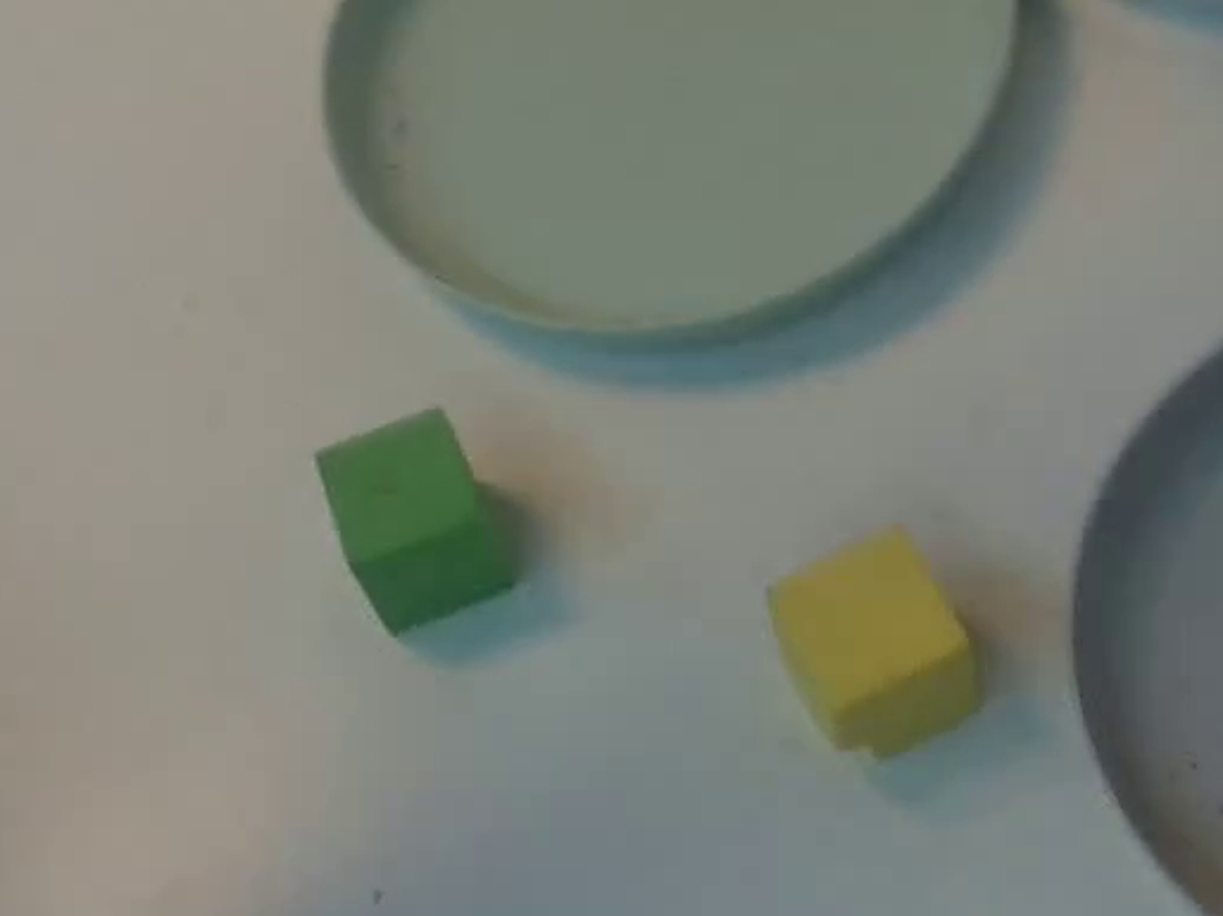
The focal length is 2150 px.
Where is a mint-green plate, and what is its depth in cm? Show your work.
Pixel: (660, 108)
Edges: (336, 25), (942, 193)
Size in the image = √((942 − 336)² + (193 − 25)²) = 629 px
Actual size ≈ 17.7 cm
Depth = focal length × actual size ÷ size in the image = 2150 × 17.7 ÷ 629 = 60.5 cm
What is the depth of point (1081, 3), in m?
0.575
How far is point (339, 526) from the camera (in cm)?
51.3
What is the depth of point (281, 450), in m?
0.567
